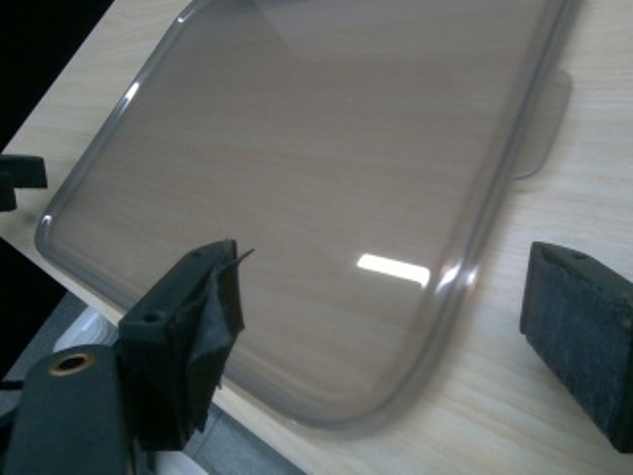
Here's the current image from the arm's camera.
[request] What distance is the surface at (632, 80) from the camera at?
[A] 13.4 cm
[B] 19.4 cm
[reply] [A]
[request] Which of these is closer to the viewer: the surface at (275, 234) or the surface at (103, 369)?
[A] the surface at (103, 369)
[B] the surface at (275, 234)
[reply] [A]
[request] How far is the surface at (546, 46) from me, looking through this camera?
[A] 15.7 cm
[B] 28.2 cm
[reply] [A]
[request] Camera-wise, the surface at (258, 185) or the surface at (614, 30), which is closer?
[A] the surface at (614, 30)
[B] the surface at (258, 185)
[reply] [A]
[request] How far into the scene is the surface at (420, 175), counting from the camera?
[A] 16.3 cm
[B] 8.4 cm
[reply] [A]
[request] Estimate the true distance between the surface at (103, 369) and the surface at (632, 80).
[A] 9.1 cm
[B] 16.7 cm
[C] 4.9 cm
[reply] [B]
